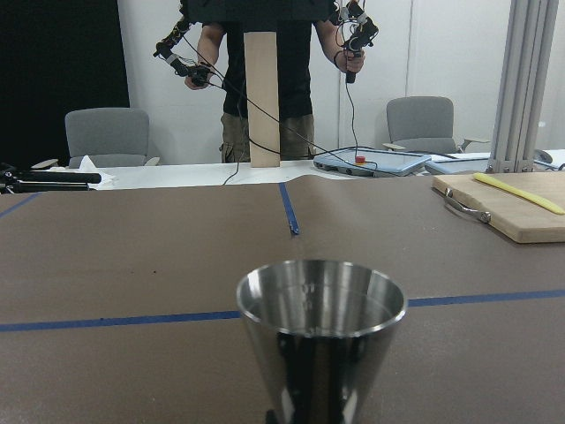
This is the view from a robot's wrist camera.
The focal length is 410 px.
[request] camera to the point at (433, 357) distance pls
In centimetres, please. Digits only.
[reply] 26.9
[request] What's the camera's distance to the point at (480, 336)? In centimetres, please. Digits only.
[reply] 28.7
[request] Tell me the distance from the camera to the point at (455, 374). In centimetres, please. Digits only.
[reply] 25.3
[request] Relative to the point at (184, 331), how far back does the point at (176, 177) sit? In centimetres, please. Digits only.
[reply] 90.3
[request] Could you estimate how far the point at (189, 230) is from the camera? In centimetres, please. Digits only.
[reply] 49.7
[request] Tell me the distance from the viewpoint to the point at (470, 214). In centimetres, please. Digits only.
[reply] 50.8
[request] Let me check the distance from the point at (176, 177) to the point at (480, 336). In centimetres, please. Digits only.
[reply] 104.2
